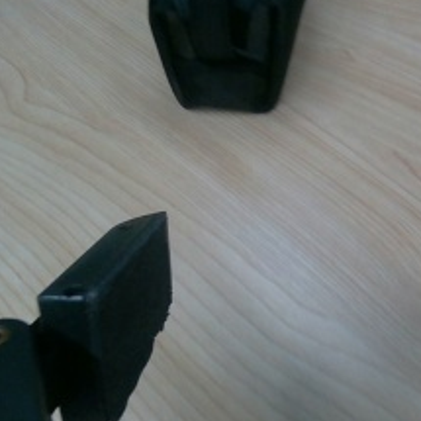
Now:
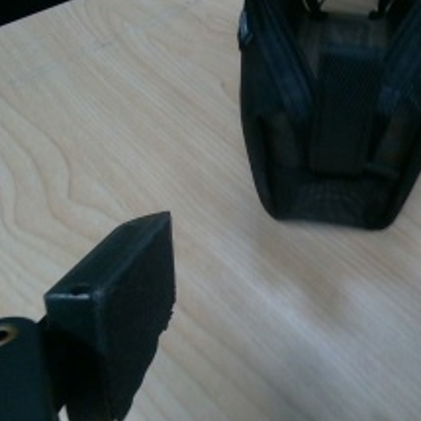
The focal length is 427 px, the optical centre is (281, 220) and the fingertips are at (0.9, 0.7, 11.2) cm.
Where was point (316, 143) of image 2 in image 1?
[199, 32]
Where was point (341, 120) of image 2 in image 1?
[212, 11]
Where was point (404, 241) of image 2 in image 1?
[282, 120]
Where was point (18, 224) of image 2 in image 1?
out of view
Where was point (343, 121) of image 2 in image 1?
[214, 12]
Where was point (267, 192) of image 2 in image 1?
[178, 87]
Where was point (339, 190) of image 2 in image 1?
[229, 80]
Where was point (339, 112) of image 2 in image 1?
[209, 4]
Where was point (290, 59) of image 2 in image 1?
out of view
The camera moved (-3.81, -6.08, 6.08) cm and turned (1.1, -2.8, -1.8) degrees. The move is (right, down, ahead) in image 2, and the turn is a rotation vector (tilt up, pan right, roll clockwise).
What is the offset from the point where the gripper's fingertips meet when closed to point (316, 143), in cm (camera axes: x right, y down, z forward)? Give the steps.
In image 1: (199, 32)
Lens distortion: small
With the camera's turn undone = (199, 32) rotated by (-1.1, 2.8, 1.8) degrees = (227, 41)
Parallax in y = 41 - 143 = -102 px
Pixels from centre = 41 - 220 = -179 px
Depth = (focal length * move down - pixels from centre * move ahead) / parallax = (427 * (-6.08) - (-179) * 6.08) / (-102) = (-2596.16 - (-1088.32)) / (-102) = -1507.84 / (-102) = 14.8 cm
Right of the camera = (x - centre x) * depth / focal length = (316 - 281) * 14.8 / 427 = 1.2 cm
Down from the camera = (y - centre y) * depth / focal length = (143 - 220) * 14.8 / 427 = -2.7 cm
From the fingertips = (right, down, depth) - fingertips = (1.2, -2.7, 14.8) - (0.9, 0.7, 11.2) = (0.3, -3.4, 3.6) cm
Between the fingers? no
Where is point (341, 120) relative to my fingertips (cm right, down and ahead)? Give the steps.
In image 1: (212, 11)
Lens distortion: small
With the camera's turn undone = (212, 11) rotated by (-1.1, 2.8, 1.8) degrees = (240, 21)
Parallax in x = 240 - 341 = -101 px
Pixels from centre = 240 - 281 = -41 px
Depth = (focal length * move right - pixels from centre * move ahead) / parallax = (427 * (-3.81) - (-41) * 6.08) / (-101) = (-1626.87 - (-249.28)) / (-101) = -1377.59 / (-101) = 13.6 cm
Right of the camera = (x - centre x) * depth / focal length = (341 - 281) * 13.6 / 427 = 1.9 cm
Down from the camera = (y - centre y) * depth / focal length = (120 - 220) * 13.6 / 427 = -3.2 cm
From the fingertips = (right, down, depth) - fingertips = (1.9, -3.2, 13.6) - (0.9, 0.7, 11.2) = (1.0, -3.9, 2.4) cm
Between the fingers? no
